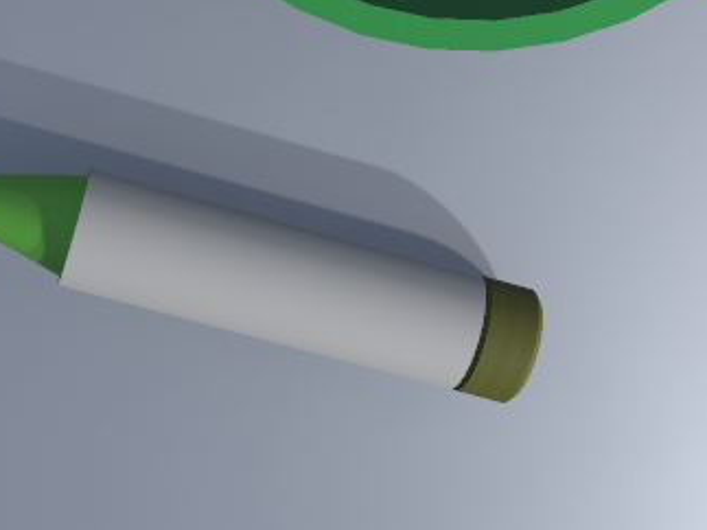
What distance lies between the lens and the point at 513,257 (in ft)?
0.85

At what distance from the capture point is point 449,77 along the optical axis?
0.817 ft

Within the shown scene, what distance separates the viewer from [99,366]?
254 mm

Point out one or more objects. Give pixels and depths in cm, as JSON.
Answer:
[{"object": "marker", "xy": [257, 274], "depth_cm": 23.5}]

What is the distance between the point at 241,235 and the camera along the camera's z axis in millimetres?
236

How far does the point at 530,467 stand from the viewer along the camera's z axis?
0.881 ft

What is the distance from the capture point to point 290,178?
0.25m

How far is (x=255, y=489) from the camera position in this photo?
0.26 meters

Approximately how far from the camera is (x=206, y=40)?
0.24 m
